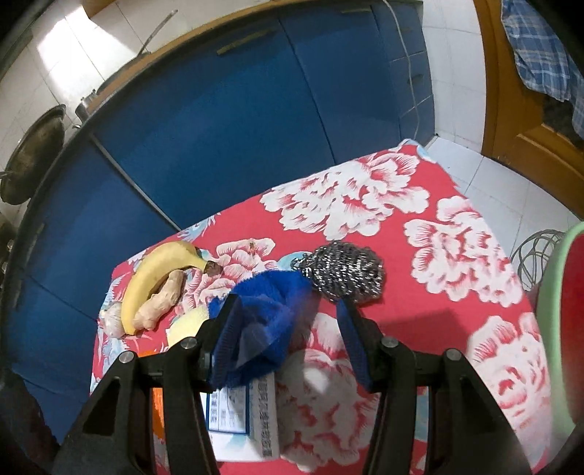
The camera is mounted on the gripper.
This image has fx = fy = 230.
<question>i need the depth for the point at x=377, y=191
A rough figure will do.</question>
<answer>around 21cm</answer>
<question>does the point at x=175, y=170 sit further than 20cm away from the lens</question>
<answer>yes</answer>
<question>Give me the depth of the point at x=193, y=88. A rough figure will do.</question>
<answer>around 33cm</answer>
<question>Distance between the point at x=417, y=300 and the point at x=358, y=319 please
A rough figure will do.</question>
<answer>around 7cm</answer>
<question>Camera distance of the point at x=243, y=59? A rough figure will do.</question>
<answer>around 35cm</answer>
